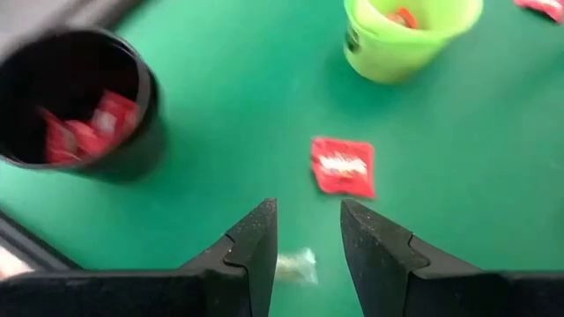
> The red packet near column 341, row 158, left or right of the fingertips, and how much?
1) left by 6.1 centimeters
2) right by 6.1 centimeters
2)
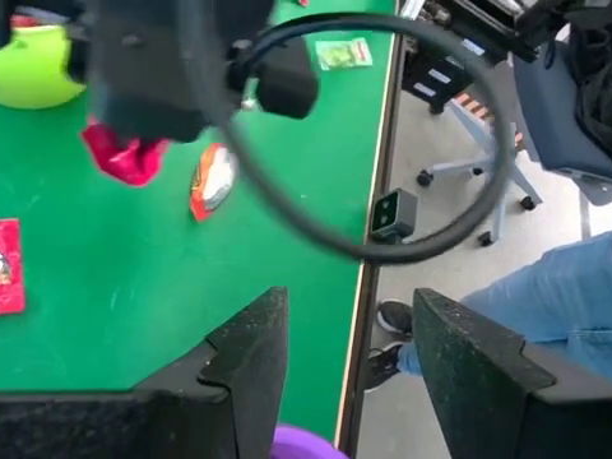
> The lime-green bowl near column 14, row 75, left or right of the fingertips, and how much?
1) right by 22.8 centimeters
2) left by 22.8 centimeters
2)
